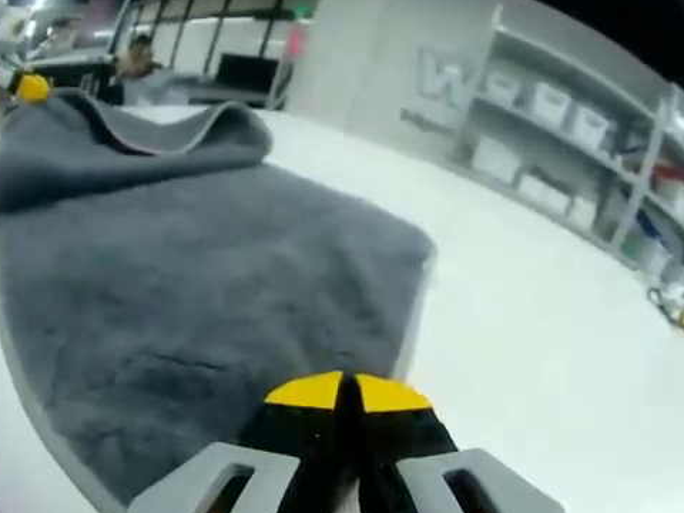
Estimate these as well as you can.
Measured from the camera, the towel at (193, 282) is 0.140 m away.
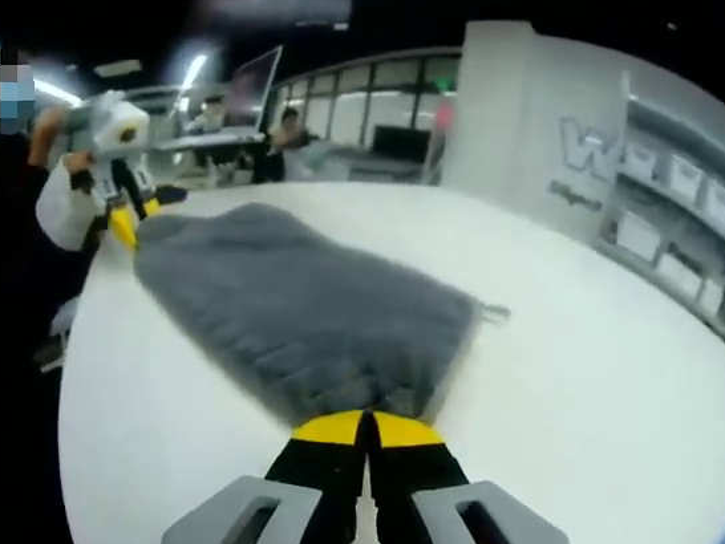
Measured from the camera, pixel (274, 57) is 0.525 m away.
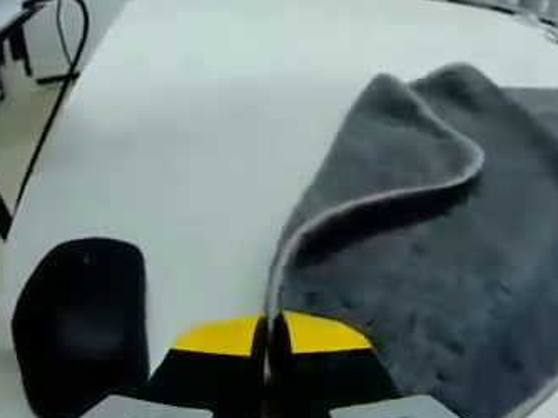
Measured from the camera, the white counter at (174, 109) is 0.316 m away.
